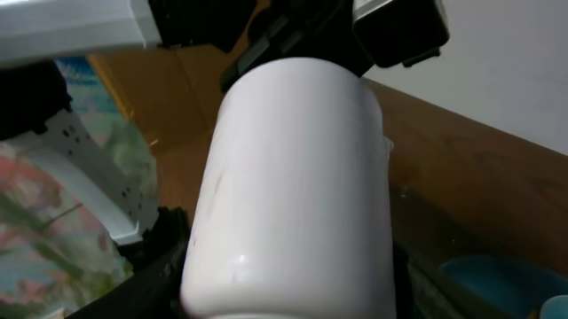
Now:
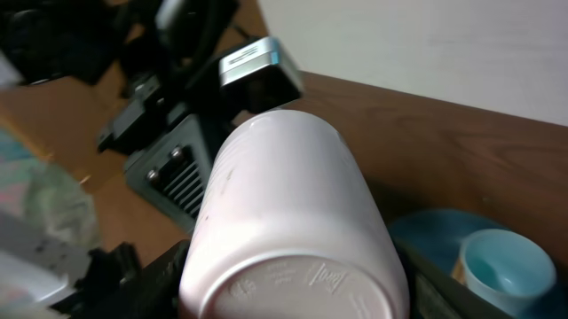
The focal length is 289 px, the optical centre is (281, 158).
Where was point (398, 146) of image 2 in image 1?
[473, 182]
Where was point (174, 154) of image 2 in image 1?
hidden
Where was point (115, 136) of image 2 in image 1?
moved
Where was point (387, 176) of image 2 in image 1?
[455, 211]
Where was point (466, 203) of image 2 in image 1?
[548, 263]
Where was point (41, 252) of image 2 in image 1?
[125, 197]
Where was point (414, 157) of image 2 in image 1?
[491, 198]
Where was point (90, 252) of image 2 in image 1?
[158, 208]
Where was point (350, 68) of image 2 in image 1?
[433, 90]
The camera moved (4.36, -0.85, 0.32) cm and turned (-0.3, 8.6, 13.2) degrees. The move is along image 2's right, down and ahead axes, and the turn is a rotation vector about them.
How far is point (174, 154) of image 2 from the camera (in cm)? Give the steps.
Match in image 1: hidden, so can't triangulate
Estimated depth ≈ 17.4 cm
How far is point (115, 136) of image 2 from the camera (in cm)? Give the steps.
Match in image 1: it moved, so can't triangulate
Estimated depth ≈ 17.6 cm
